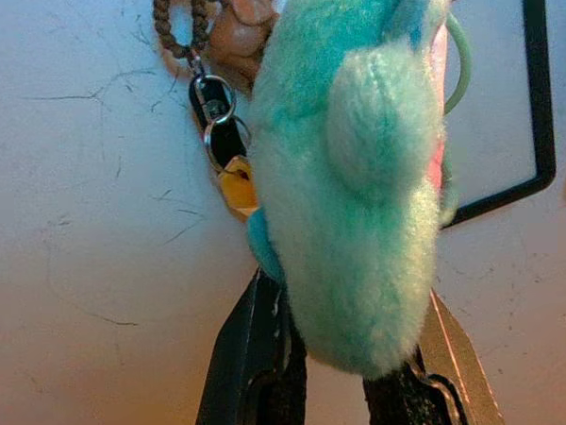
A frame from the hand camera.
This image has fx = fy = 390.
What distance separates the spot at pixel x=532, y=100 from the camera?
15.1 cm.

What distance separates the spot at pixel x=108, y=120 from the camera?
12.0 cm.

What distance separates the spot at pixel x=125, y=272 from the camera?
14.1 cm.

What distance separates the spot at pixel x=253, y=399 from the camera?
6.4 cm.

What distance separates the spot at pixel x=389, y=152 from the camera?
5.3 cm.

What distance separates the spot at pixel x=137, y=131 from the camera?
12.3 cm.

